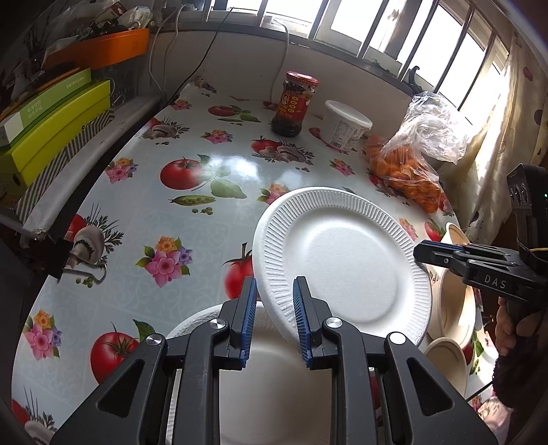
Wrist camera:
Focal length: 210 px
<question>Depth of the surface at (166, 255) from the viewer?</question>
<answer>198 millimeters, roughly.</answer>
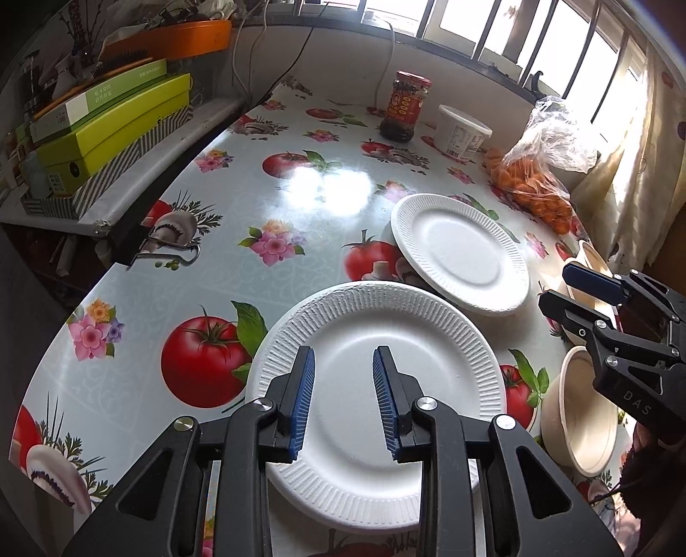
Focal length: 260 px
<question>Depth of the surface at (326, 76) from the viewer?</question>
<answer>466 millimeters, roughly.</answer>
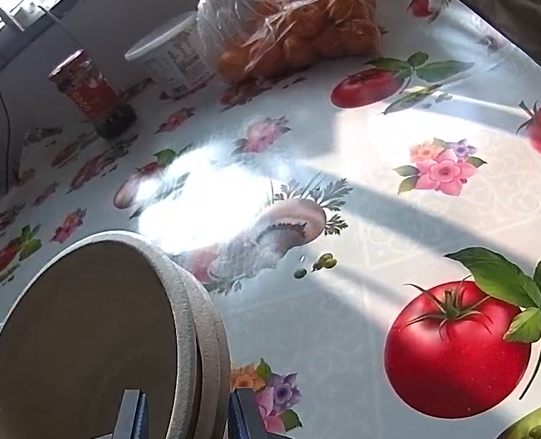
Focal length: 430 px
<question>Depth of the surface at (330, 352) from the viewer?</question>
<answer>203 millimeters, roughly.</answer>
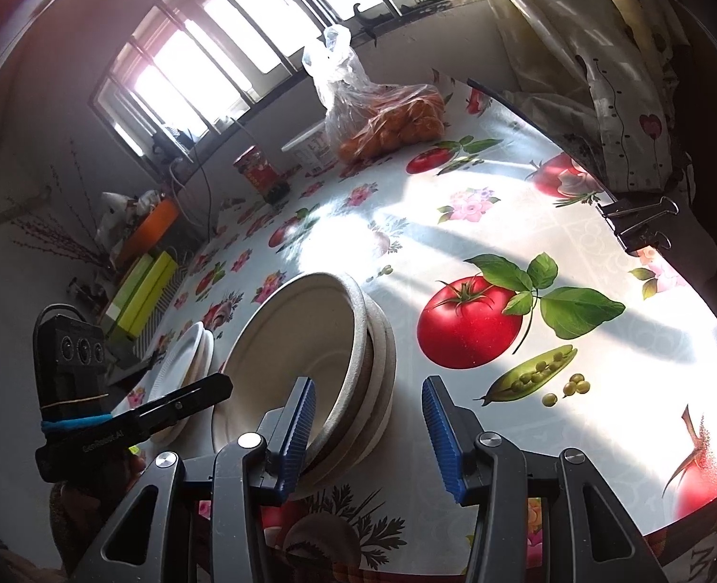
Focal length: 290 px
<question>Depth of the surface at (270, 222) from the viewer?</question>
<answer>531 millimeters, roughly.</answer>
